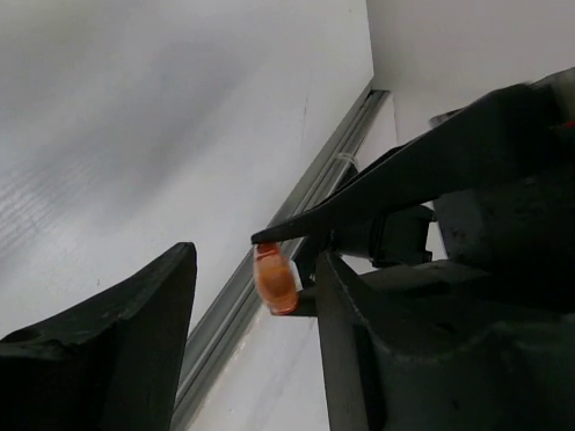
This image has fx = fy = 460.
(1) Now find how far point (x=239, y=297) is from the orange highlighter near (x=274, y=280). Use inches. No need to be exact. Answer in a sentence.
Solution: From the orange highlighter near (x=274, y=280) to point (x=239, y=297) it is 11in.
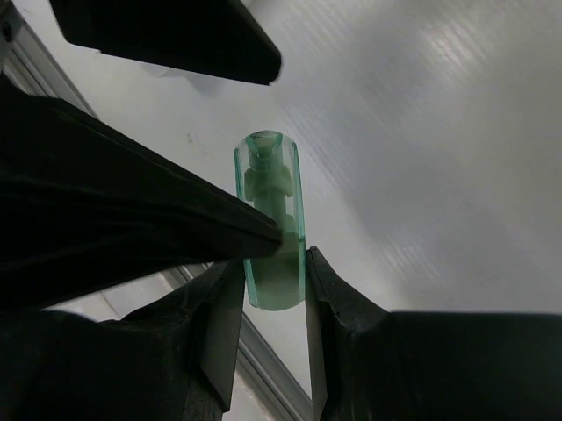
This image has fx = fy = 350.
(2) Now find how far the short mint-green highlighter near (x=277, y=278) is from point (x=503, y=160). Use inches. No need to be exact. Answer in a sentence.
Solution: From point (x=503, y=160) to the short mint-green highlighter near (x=277, y=278) it is 6in.
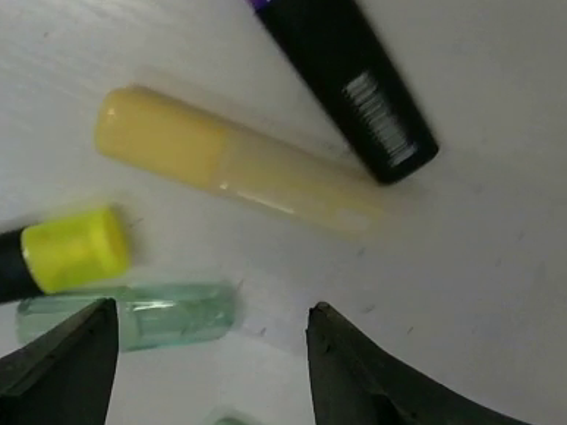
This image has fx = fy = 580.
(3) Now find how far point (x=302, y=139) is from point (x=279, y=3). Use inches. No need to be exact. Answer in a sentence.
Solution: From point (x=279, y=3) to point (x=302, y=139) it is 2in.
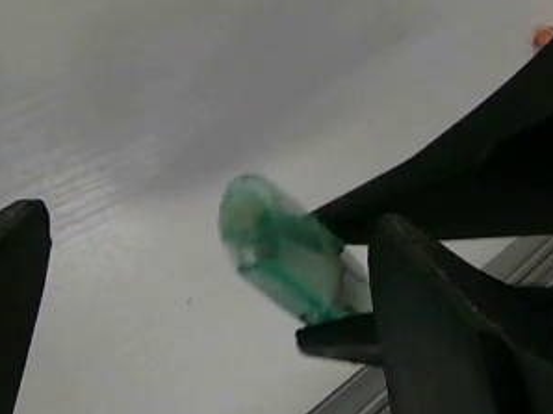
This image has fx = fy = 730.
(4) Now find how far point (x=54, y=249) is from the highlighter near (x=281, y=247). Use inches. No need to be exact. Answer in a sentence.
Solution: From the highlighter near (x=281, y=247) to point (x=54, y=249) it is 6in.
